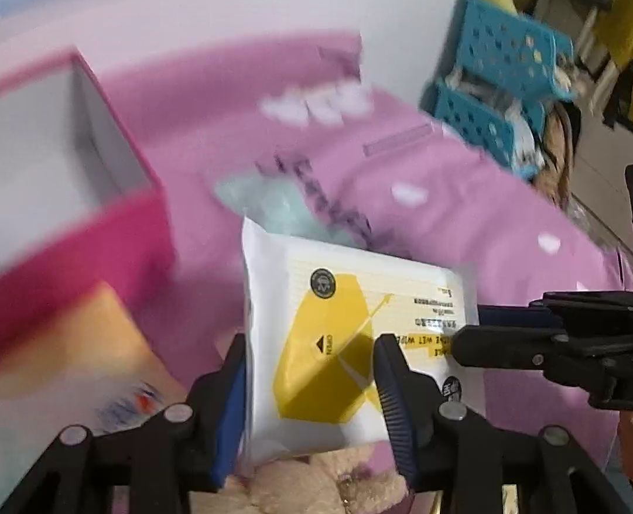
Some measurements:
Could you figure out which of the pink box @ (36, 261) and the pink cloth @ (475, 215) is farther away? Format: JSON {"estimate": "pink cloth"}
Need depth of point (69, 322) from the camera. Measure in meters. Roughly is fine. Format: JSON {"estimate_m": 0.14}
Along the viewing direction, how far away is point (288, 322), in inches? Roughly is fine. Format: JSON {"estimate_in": 5}
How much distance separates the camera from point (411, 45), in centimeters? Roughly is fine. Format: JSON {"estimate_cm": 58}
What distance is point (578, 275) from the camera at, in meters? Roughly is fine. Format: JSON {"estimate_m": 0.30}
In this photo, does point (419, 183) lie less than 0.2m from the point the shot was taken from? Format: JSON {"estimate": false}
